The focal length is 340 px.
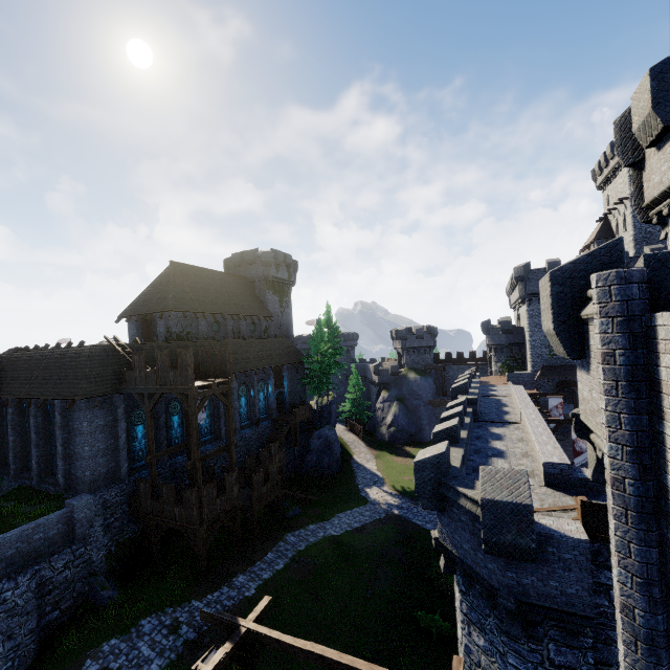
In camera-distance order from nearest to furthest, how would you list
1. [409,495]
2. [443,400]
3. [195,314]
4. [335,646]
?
[335,646] < [195,314] < [409,495] < [443,400]

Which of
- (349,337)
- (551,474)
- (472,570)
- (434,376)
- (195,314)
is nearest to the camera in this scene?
(472,570)

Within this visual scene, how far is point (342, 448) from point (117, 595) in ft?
105

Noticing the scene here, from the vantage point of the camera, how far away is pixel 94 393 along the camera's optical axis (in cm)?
2066

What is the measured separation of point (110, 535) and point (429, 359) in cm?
4844

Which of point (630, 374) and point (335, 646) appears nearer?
point (630, 374)

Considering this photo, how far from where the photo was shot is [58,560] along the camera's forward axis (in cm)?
1764

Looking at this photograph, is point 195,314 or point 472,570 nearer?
point 472,570

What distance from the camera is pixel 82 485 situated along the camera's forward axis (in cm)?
2061

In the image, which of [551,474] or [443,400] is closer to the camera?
[551,474]

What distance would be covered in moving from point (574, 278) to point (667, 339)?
97.2 inches

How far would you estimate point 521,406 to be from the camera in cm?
2295

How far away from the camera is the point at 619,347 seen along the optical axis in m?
5.08

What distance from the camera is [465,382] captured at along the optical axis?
2525 centimetres

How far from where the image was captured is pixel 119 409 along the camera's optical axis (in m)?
22.0

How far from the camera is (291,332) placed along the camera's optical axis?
4819 cm

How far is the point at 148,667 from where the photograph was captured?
1443 centimetres

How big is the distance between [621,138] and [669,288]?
10.8m

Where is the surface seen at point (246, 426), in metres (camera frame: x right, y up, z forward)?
(-8.90, -9.22, 33.72)

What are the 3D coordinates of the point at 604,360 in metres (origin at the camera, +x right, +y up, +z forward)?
(4.25, -0.40, 5.28)

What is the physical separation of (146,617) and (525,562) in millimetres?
17962

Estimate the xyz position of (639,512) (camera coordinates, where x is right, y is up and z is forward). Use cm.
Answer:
(454, -265, 500)

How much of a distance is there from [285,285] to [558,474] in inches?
1565
